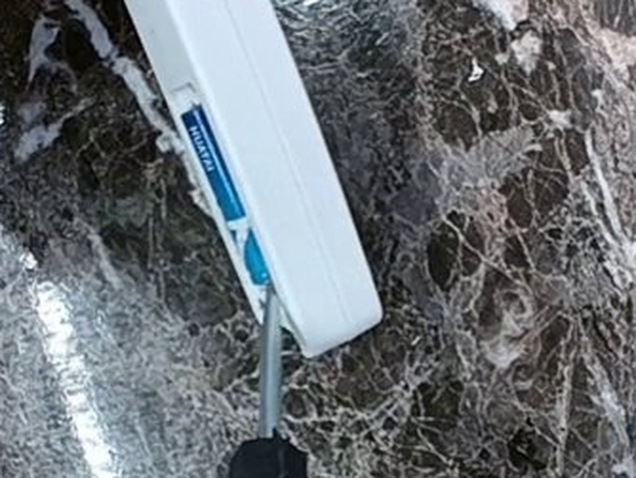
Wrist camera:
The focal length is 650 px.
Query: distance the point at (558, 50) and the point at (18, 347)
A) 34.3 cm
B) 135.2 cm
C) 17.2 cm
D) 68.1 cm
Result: C)
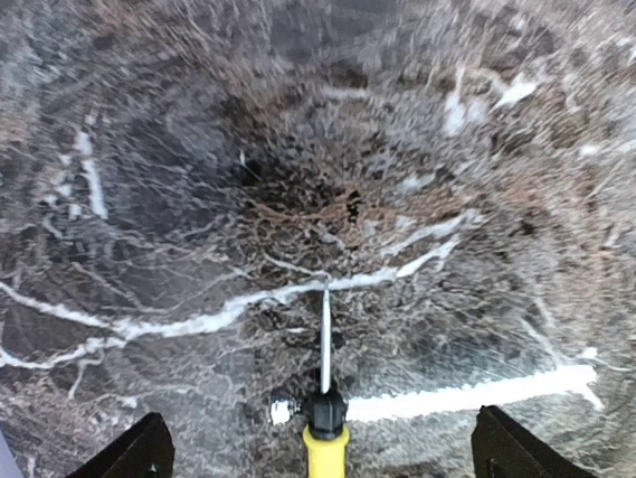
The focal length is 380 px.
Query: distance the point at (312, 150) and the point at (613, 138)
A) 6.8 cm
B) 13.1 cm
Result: B)
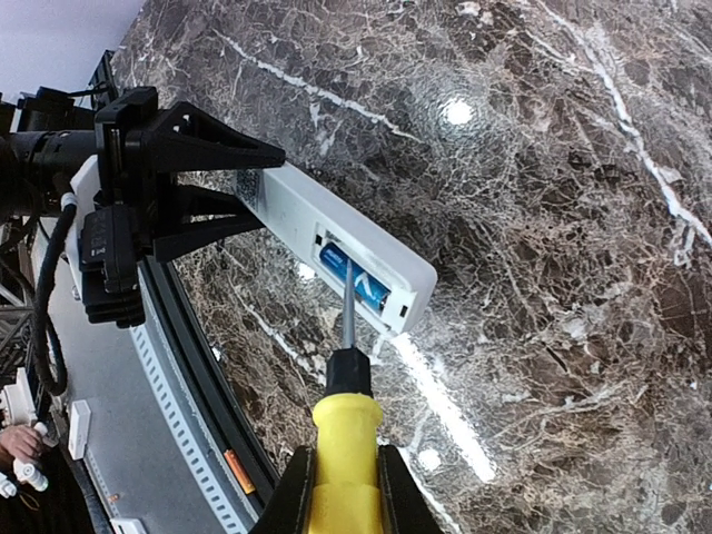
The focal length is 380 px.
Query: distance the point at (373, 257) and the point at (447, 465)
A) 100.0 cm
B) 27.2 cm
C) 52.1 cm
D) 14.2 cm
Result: D)
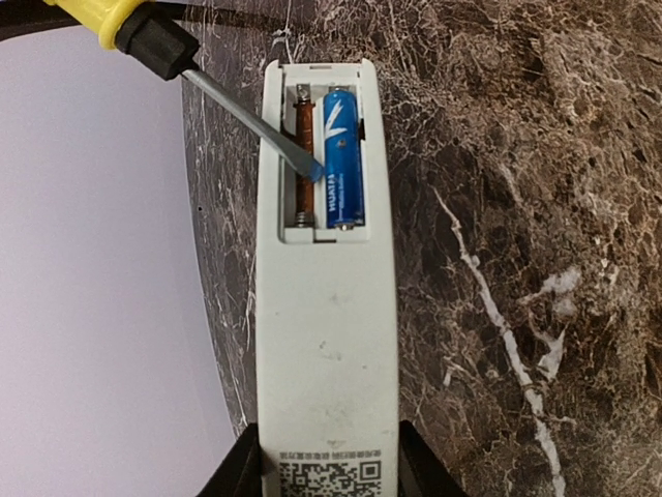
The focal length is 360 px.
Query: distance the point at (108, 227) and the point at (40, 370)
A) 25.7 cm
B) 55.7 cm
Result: A)
